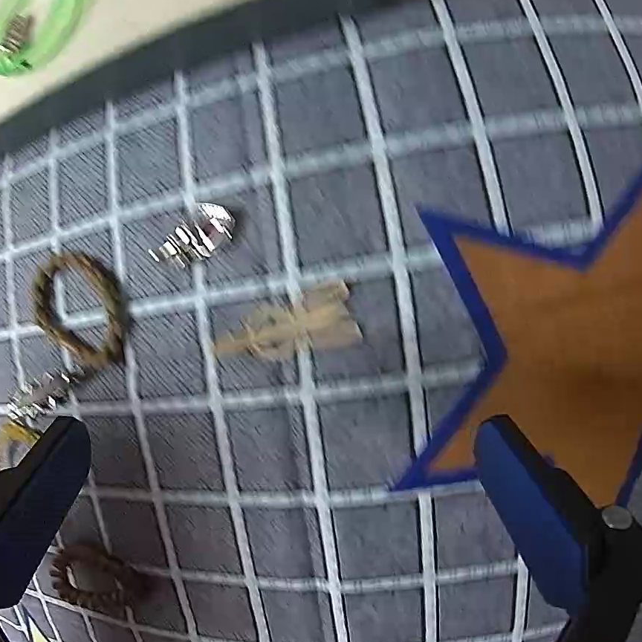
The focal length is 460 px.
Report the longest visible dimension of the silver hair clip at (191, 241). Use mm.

around 30 mm

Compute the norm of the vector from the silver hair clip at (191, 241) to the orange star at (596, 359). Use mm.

around 162 mm

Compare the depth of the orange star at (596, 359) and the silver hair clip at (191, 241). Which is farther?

the silver hair clip

